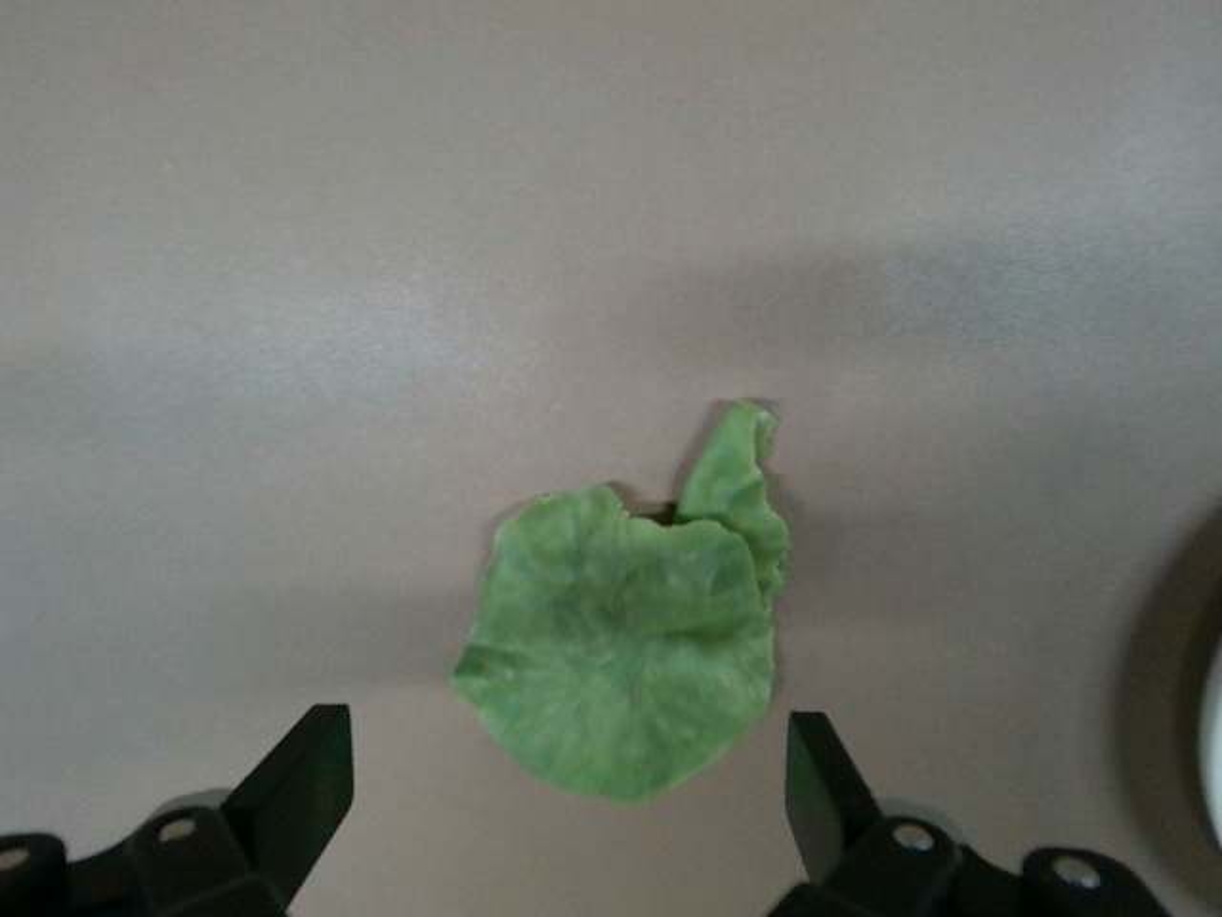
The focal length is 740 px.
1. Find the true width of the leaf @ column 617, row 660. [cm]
approximately 10.2cm
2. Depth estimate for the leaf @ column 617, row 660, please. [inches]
approximately 9.9in
